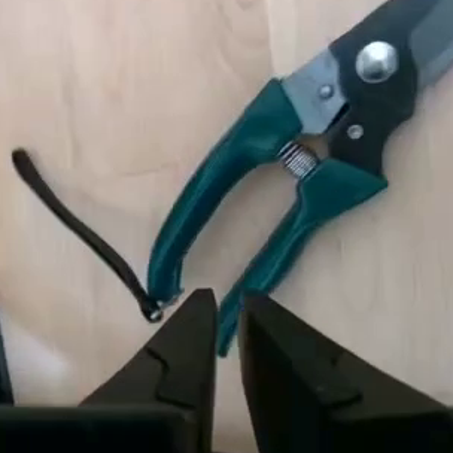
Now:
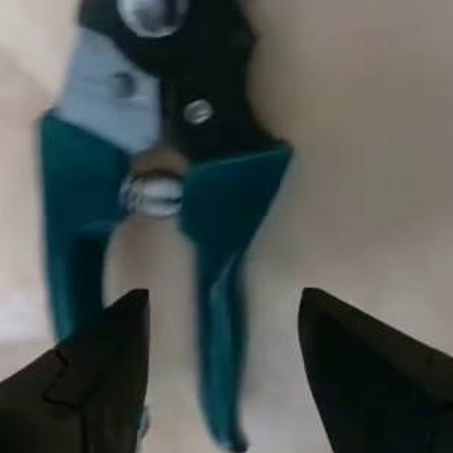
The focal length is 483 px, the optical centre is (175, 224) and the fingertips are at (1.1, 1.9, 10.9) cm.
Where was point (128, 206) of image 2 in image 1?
[282, 156]
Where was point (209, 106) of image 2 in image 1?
[361, 131]
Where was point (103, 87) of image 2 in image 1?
[315, 86]
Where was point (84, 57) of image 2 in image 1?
[318, 66]
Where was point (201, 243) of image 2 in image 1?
[302, 202]
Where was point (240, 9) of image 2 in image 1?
[415, 95]
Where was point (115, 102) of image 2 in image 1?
[316, 98]
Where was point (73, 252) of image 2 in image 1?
[224, 170]
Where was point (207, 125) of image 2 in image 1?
[354, 142]
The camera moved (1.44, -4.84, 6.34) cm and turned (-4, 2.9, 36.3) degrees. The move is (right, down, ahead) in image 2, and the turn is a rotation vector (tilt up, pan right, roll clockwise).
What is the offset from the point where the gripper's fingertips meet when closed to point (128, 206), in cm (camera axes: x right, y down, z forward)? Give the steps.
Same point in image 1: (282, 156)
Lens distortion: small
Corrected for the turn = (282, 156) rotated by (4, -2.9, -36.3) degrees = (188, 81)
Shift in y = 81 - 206 = -125 px
Pixels from centre = 81 - 224 = -143 px
Depth = (focal length * move down - pixels from centre * move ahead) / shift = (483 * (-4.84) - (-143) * 6.34) / (-125) = (-2337.72 - (-906.62)) / (-125) = -1431.1 / (-125) = 11.4 cm
Right of the camera = (x - centre x) * depth / focal length = (128 - 175) * 11.4 / 483 = -1.1 cm
Down from the camera = (y - centre y) * depth / focal length = (206 - 224) * 11.4 / 483 = -0.4 cm
From the fingertips = (right, down, depth) - fingertips = (-1.1, -0.4, 11.4) - (1.1, 1.9, 10.9) = (-2.2, -2.3, 0.5) cm
If I closed now, would that point be between the fingertips? no
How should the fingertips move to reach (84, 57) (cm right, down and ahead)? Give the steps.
Same point in image 1: (318, 66)
Lens distortion: small
Corrected for the turn = (318, 66) rotated by (4, -2.9, -36.3) degrees = (164, -17)
Shift in x = 164 - 84 = 80 px
Pixels from centre = 164 - 175 = -11 px
Depth = (focal length * move right - pixels from centre * move ahead) / shift = (483 * 1.44 - (-11) * 6.34) / 80 = (695.52 - (-69.74)) / 80 = 765.26 / 80 = 9.6 cm
Right of the camera = (x - centre x) * depth / focal length = (84 - 175) * 9.6 / 483 = -1.8 cm
Down from the camera = (y - centre y) * depth / focal length = (57 - 224) * 9.6 / 483 = -3.3 cm
From the fingertips = (right, down, depth) - fingertips = (-1.8, -3.3, 9.6) - (1.1, 1.9, 10.9) = (-2.9, -5.2, -1.3) cm
If I closed now, would that point be between the fingertips? no
